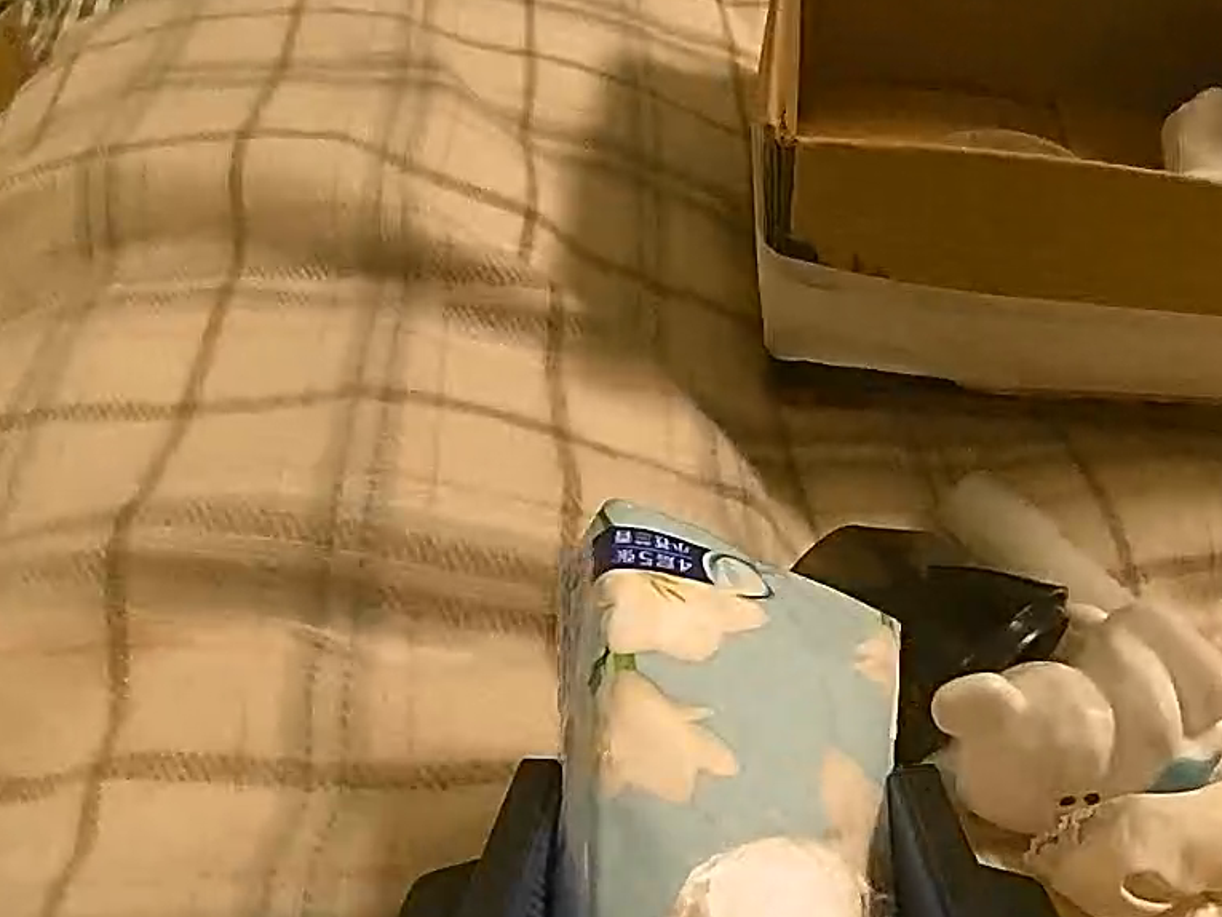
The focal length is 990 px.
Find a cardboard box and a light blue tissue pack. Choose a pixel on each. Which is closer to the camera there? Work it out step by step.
Cardboard box: at (952, 29), depth ≈ 36.7 cm
Light blue tissue pack: at (722, 686), depth ≈ 11.2 cm
Comparison: 11.2 < 36.7
Answer: light blue tissue pack
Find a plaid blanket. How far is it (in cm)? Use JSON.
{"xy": [154, 643], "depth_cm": 17.1}
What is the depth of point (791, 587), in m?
0.13
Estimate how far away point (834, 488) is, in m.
0.30
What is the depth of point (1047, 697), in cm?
19.8
